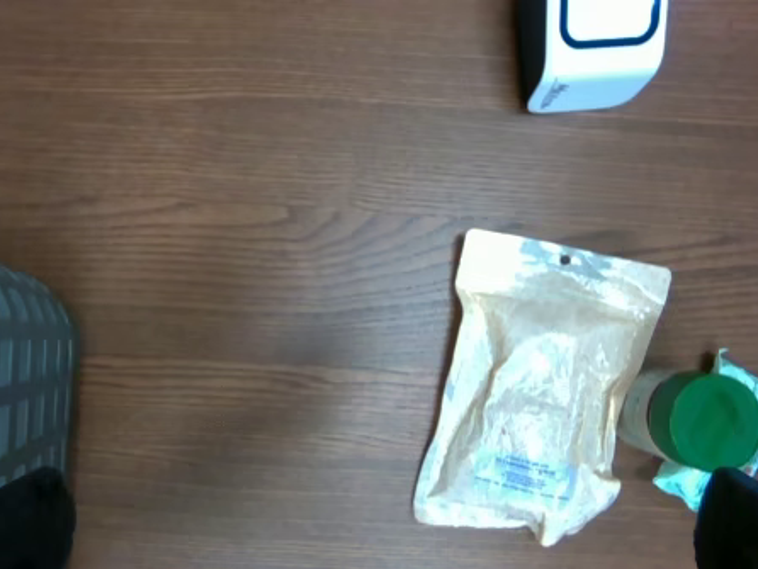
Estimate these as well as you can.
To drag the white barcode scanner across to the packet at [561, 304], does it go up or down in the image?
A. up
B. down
B
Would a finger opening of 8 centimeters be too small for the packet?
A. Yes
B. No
A
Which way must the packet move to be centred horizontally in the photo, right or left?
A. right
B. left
B
